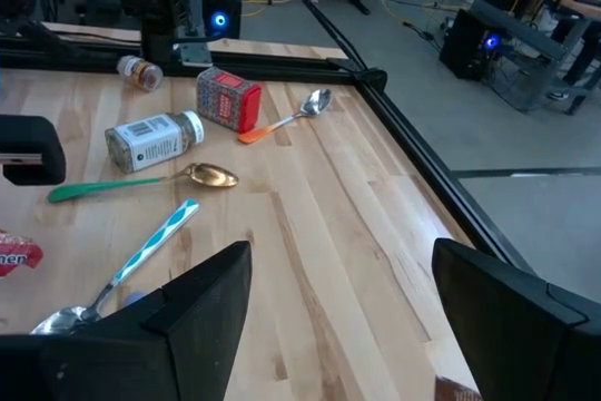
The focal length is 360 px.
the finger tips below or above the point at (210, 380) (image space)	above
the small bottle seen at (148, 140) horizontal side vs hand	left
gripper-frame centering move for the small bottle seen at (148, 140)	left: 0.207 meters and down: 0.030 meters
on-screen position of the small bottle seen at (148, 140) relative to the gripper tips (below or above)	above
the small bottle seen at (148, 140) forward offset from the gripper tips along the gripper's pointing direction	0.321 meters
